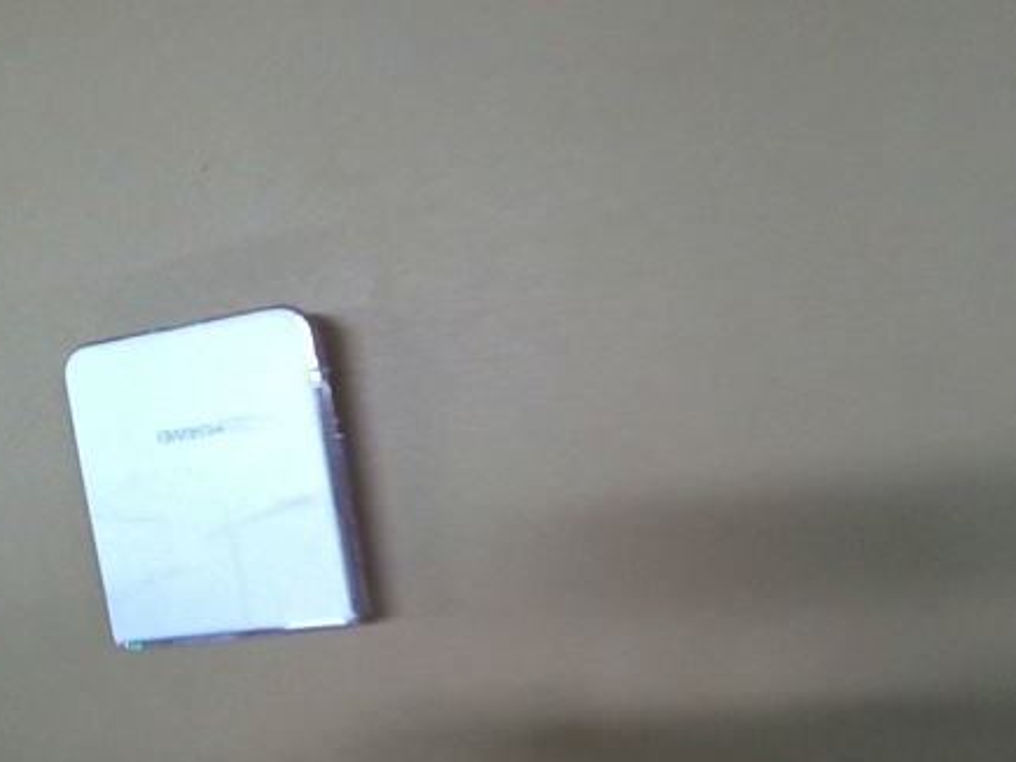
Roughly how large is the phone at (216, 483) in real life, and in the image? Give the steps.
Real span ≈ 8.4 cm
Opposite edges: (190, 326), (241, 633)
Apparent span = √((241 − 190)² + (633 − 326)²) = 311 px
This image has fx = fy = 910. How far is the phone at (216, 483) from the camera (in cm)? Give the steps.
Depth = focal length × real span / apparent span = 910 × 8.4 / 311 = 24.6 cm
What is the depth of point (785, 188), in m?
0.224
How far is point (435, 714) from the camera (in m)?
0.255
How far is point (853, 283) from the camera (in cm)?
22.3
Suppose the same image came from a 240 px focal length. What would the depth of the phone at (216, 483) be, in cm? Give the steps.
Depth = focal length × real span / apparent span = 240 × 8.4 / 311 = 6.5 cm
